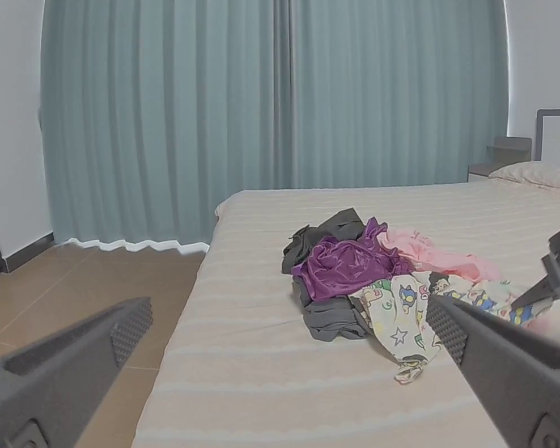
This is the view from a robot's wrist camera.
**Question:** Which sits further from the lens, the surface at x=505, y=155 or the surface at x=136, y=72?
**Answer:** The surface at x=505, y=155.

**Question:** Not the pixel distance, the real one: how far is the surface at x=97, y=263 from the surface at x=505, y=155?
**Answer:** Around 2.83 m.

**Question:** The surface at x=448, y=405 or the surface at x=340, y=173: which one is nearer the camera?
**Answer:** The surface at x=448, y=405.

